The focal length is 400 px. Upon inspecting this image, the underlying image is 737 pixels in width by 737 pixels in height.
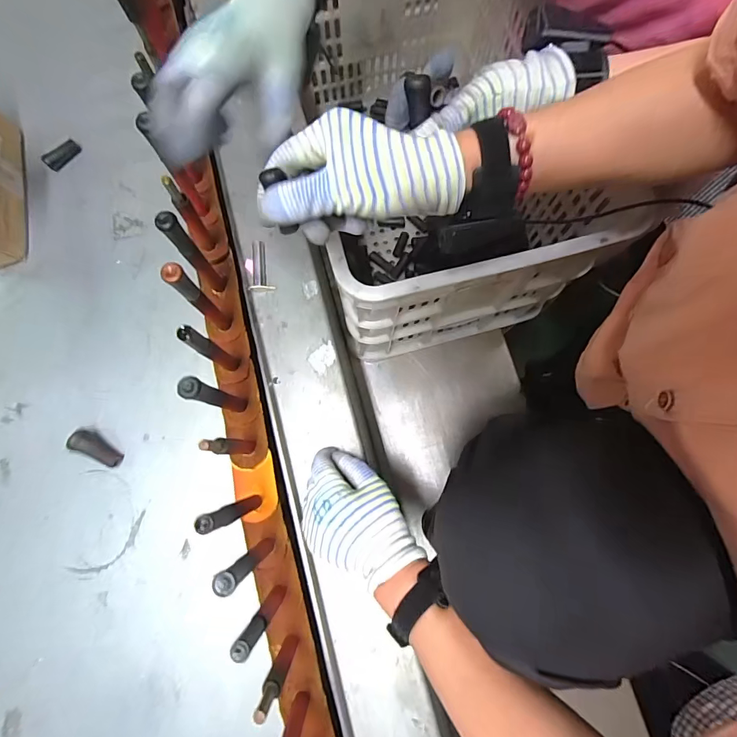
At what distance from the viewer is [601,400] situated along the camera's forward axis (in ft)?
1.420

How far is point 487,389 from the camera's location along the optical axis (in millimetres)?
684

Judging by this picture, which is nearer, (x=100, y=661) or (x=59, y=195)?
(x=100, y=661)

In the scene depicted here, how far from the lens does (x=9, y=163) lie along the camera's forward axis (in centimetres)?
54.5

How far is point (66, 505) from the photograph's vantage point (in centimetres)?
46.7

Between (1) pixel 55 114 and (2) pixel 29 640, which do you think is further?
(1) pixel 55 114

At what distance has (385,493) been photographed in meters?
0.409

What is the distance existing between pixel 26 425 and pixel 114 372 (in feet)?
0.394

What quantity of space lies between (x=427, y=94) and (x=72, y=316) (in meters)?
0.499

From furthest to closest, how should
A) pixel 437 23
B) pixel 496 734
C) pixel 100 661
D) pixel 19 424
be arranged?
pixel 437 23 > pixel 19 424 > pixel 100 661 > pixel 496 734

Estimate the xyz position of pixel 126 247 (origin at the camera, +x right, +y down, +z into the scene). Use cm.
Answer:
(-32.7, -16.4, 53.6)

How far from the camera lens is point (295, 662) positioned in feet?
1.332

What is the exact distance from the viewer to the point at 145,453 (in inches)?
18.92

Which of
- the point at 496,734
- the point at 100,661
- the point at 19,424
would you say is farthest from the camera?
the point at 19,424

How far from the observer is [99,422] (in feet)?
1.589

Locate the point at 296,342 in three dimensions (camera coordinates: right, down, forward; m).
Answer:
(-0.092, -0.034, 0.508)

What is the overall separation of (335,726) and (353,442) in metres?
0.288

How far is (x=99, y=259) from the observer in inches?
20.98

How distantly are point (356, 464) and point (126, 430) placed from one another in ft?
0.949

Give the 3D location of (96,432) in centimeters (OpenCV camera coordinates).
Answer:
(-32.7, 7.7, 47.8)

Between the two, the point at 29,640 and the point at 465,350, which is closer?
the point at 29,640

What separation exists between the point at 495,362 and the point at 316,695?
527 mm

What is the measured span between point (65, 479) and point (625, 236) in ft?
2.261
